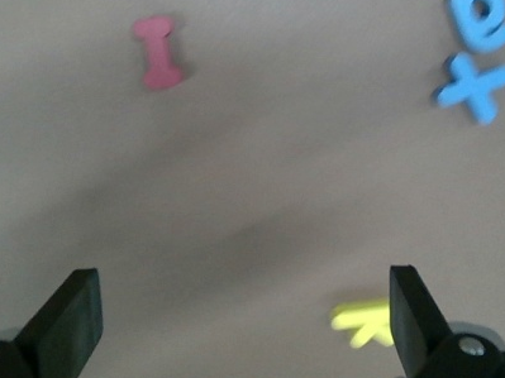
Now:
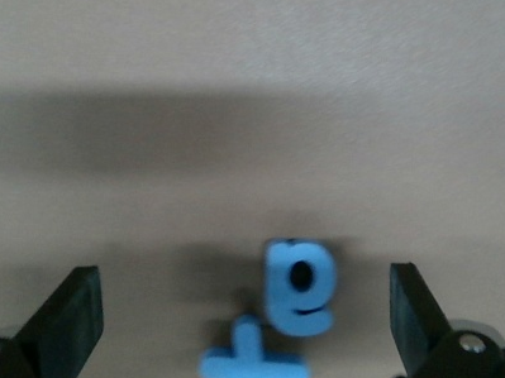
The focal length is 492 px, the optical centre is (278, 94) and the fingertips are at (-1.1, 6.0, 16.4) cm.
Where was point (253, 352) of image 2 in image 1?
[469, 73]
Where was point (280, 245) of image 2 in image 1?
out of view
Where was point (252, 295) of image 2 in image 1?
[452, 38]
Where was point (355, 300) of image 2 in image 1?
out of view
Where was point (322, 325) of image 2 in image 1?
out of view
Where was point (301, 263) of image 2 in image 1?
[476, 0]
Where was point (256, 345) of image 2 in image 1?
[469, 68]
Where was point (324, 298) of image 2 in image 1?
[502, 14]
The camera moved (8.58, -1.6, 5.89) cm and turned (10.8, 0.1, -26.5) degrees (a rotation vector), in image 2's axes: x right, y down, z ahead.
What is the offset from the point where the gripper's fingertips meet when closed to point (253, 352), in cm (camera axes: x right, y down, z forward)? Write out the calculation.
Same point in image 1: (469, 73)
Lens distortion: small
Corrected for the turn = (469, 73) rotated by (-10.8, -0.1, 26.5) degrees = (441, 253)
Shift in x = 441 - 253 = 188 px
Pixels from centre = 441 - 278 = 163 px
Depth = (focal length × move right - pixels from centre × move ahead) / shift = (492 × 8.58 - 163 × 5.89) / 188 = (4221.36 - 960.07) / 188 = 3261.29 / 188 = 17.3 cm
Right of the camera = (x - centre x) × depth / focal length = (253 - 278) × 17.3 / 492 = -0.9 cm
Down from the camera = (y - centre y) × depth / focal length = (352 - 94) × 17.3 / 492 = 9.1 cm
Offset = (right, down, depth) - fingertips = (-0.9, 9.1, 17.3) - (-1.1, 6.0, 16.4) = (0.2, 3.1, 0.9) cm
Between the fingers? no
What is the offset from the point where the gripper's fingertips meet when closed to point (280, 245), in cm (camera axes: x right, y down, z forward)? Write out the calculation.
Same point in image 1: out of view, so can't triangulate
Depth by eye ≈ 17.0 cm
Right of the camera = (x - centre x) × depth / focal length = (280 - 278) × 17.0 / 492 = 0.1 cm
Down from the camera = (y - centre y) × depth / focal length = (245 - 94) × 17.0 / 492 = 5.2 cm
Offset = (right, down, depth) - fingertips = (0.1, 5.2, 17.0) - (-1.1, 6.0, 16.4) = (1.2, -0.8, 0.6) cm
Between the fingers? maybe
